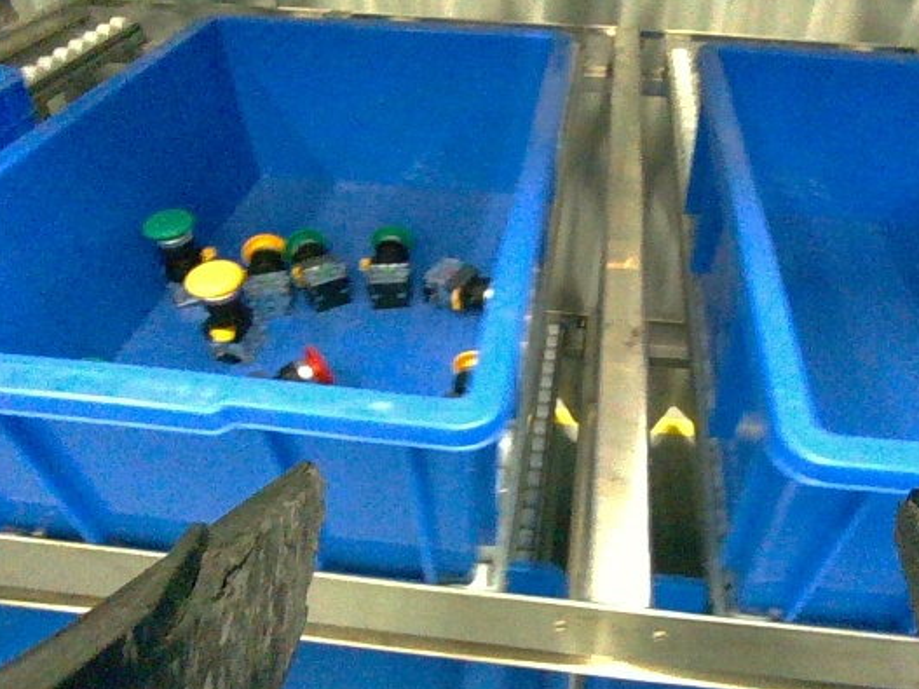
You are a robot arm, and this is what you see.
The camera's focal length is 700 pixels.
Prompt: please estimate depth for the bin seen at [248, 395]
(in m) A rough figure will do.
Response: Around 0.30 meters.

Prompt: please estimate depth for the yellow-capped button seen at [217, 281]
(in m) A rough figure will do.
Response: Around 0.52 meters.

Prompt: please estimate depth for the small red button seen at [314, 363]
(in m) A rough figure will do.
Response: Around 0.51 meters.

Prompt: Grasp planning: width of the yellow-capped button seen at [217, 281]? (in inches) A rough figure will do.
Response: Around 2 inches.

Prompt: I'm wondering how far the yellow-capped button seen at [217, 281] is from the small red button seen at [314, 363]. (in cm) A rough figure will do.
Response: Around 10 centimeters.

